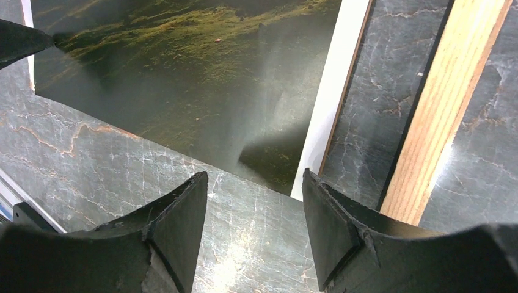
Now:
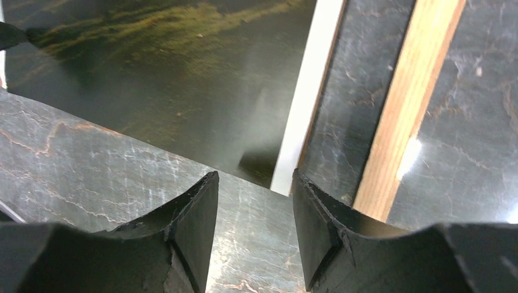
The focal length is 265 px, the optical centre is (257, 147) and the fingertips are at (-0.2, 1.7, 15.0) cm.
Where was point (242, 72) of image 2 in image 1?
[261, 78]
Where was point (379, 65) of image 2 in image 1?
[407, 71]
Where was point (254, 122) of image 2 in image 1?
[273, 129]
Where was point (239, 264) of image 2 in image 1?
[254, 274]
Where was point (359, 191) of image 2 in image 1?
[382, 208]
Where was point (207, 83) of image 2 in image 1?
[225, 89]
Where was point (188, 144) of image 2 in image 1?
[206, 149]
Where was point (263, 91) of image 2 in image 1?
[282, 98]
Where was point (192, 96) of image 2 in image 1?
[210, 101]
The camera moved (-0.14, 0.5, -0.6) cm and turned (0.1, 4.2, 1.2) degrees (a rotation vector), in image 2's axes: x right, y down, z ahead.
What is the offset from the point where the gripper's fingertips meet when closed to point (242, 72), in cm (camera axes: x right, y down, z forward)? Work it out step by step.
In image 1: (261, 78)
Lens distortion: small
Corrected for the turn = (261, 78) rotated by (-0.1, -4.2, -1.2) degrees = (240, 79)
Parallax in y = 79 - 72 = 7 px, too small to triangulate
Depth by eye ≈ 16.0 cm
Right of the camera = (x - centre x) · depth / focal length = (242 - 257) · 16.0 / 265 = -0.9 cm
Down from the camera = (y - centre y) · depth / focal length = (72 - 147) · 16.0 / 265 = -4.5 cm
From the fingertips = (right, down, depth) - fingertips = (-0.9, -4.5, 16.0) - (-0.2, 1.7, 15.0) = (-0.7, -6.2, 1.0) cm
Between the fingers? no
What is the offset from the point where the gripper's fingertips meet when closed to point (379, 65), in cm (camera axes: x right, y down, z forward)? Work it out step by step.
In image 1: (407, 71)
Lens distortion: small
Corrected for the turn = (407, 71) rotated by (-0.1, -4.2, -1.2) degrees = (381, 72)
Parallax in y = 72 - 65 = 7 px, too small to triangulate
Depth by eye ≈ 13.5 cm
Right of the camera = (x - centre x) · depth / focal length = (379 - 257) · 13.5 / 265 = 6.2 cm
Down from the camera = (y - centre y) · depth / focal length = (65 - 147) · 13.5 / 265 = -4.2 cm
From the fingertips = (right, down, depth) - fingertips = (6.2, -4.2, 13.5) - (-0.2, 1.7, 15.0) = (6.4, -5.9, -1.5) cm
Between the fingers? no
